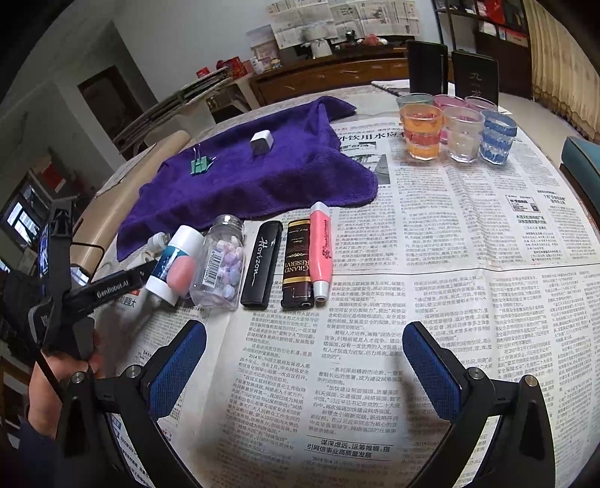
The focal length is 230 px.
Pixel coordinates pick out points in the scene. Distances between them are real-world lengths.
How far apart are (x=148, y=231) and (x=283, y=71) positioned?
6.768ft

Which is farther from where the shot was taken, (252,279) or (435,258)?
(252,279)

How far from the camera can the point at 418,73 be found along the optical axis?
25.5 centimetres

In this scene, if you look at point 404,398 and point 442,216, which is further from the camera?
point 442,216

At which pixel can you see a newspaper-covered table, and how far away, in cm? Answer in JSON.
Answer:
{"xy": [487, 282], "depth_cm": 12.3}

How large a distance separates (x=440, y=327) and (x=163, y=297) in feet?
0.710

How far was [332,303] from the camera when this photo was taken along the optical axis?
0.508 ft

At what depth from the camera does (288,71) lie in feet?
5.135

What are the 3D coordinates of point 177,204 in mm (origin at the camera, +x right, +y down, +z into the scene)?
(-150, -61, 238)

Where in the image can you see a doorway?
(109, 101)

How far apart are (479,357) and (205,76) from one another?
1821 mm

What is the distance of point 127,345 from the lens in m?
0.187

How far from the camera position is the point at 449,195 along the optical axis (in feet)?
0.574

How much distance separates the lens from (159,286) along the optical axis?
0.576 feet

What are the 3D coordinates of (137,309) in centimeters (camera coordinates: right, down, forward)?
(-19.3, 6.1, 21.3)

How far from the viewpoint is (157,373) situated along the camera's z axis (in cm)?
6.2

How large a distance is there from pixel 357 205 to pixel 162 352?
0.185 metres

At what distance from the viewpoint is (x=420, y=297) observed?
0.137 metres

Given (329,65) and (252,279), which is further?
(329,65)
